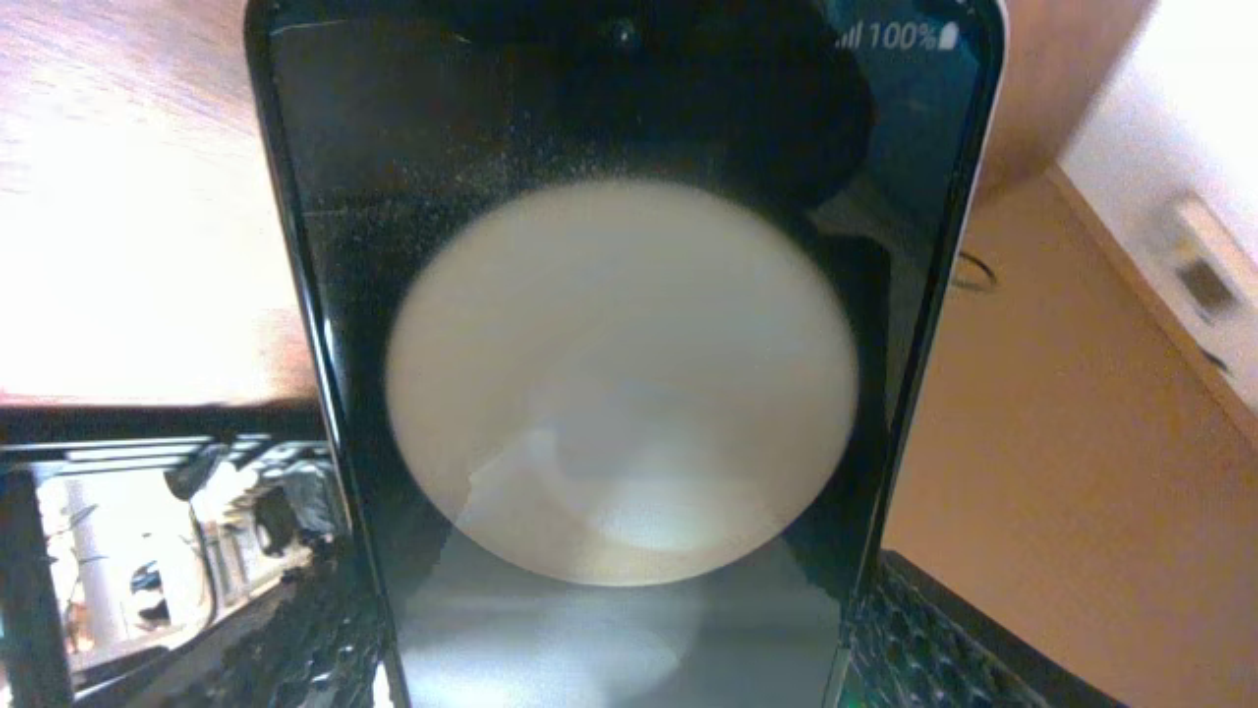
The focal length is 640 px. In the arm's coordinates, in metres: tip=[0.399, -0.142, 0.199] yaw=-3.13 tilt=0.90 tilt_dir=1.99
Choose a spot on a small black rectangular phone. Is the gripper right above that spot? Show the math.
Small black rectangular phone: at (622, 195)
Spot straight below the gripper: (623, 581)
Error right in the image ≈ 0.017 m
Error up in the image ≈ 0.041 m
Image right, in the arm's axes = (cos(yaw), sin(yaw)) = (cos(-3.13), sin(-3.13)) = (-1.000, -0.012)
Image up, in the arm's axes = (-sin(yaw), cos(yaw)) = (0.012, -1.000)
Move = error right × image right + error up × image up = 0.017 × (-1.000, -0.012) + 0.041 × (0.012, -1.000) = (-0.017, -0.041) m
Target = tip + move = (0.399, -0.142) + (-0.017, -0.041) = (0.382, -0.183) m
Length of the move = √((-0.017)² + (-0.041)²) = 0.044 m
Lined up (within 0.02 m)? 0.044 ≥ 0.02, so no
